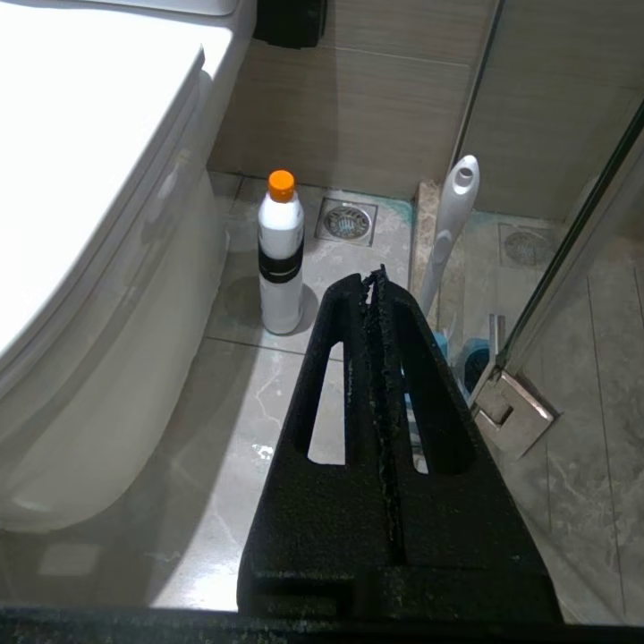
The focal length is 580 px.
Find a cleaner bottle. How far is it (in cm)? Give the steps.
Location: (280, 253)
Endpoints: (257, 253), (303, 252)
Span in the image = √((303 − 257)² + (253 − 252)²) = 46 px
True span ≈ 5.9 cm
Depth = focal length × true span / span in the image = 580 × 5.9 / 46 = 74.4 cm
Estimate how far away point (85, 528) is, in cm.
71.7
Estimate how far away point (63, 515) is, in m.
0.689
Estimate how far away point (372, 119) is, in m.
0.942
